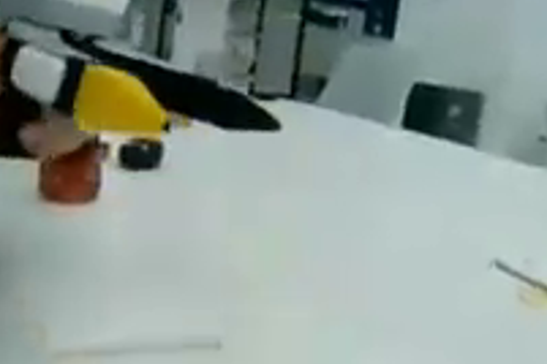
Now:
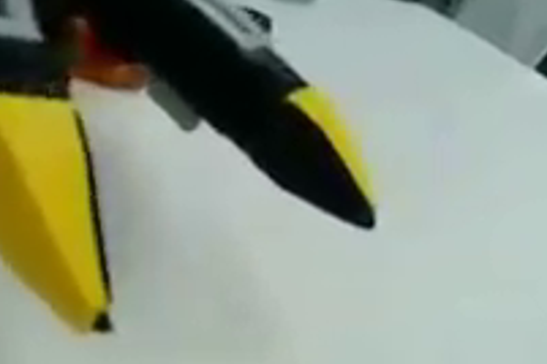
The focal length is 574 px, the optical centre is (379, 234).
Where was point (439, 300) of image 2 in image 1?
[288, 252]
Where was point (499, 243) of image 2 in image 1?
[332, 226]
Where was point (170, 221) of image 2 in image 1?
[132, 245]
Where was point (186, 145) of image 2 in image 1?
[129, 216]
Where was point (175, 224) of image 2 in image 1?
[135, 246]
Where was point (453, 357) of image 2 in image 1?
[296, 271]
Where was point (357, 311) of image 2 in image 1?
[240, 261]
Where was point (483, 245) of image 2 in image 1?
[320, 228]
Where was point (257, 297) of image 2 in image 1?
[185, 264]
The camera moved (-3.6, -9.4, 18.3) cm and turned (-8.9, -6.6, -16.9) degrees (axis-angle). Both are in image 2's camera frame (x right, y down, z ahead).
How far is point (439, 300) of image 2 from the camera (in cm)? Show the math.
Same point in image 1: (288, 252)
Lens distortion: small
With the camera's turn undone = (288, 252) rotated by (8.9, 6.6, 16.9) degrees = (365, 146)
Shift in y = 146 − 300 = -154 px
Pixels from centre = 146 − 234 = -88 px
Depth = (focal length × move down − pixels from centre × move ahead) / shift = (574 × (-9.4) − (-88) × 18.3) / (-154) = (-5395.6 − (-1610.4)) / (-154) = -3785.2 / (-154) = 24.6 cm
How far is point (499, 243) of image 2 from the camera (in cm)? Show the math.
Same point in image 1: (332, 226)
Lens distortion: small
With the camera's turn undone = (332, 226) rotated by (8.9, 6.6, 16.9) degrees = (415, 133)
Shift in y = 133 − 243 = -110 px
Pixels from centre = 133 − 234 = -101 px
Depth = (focal length × move down − pixels from centre × move ahead) / shift = (574 × (-9.4) − (-101) × 18.3) / (-110) = (-5395.6 − (-1848.3)) / (-110) = -3547.3 / (-110) = 32.2 cm
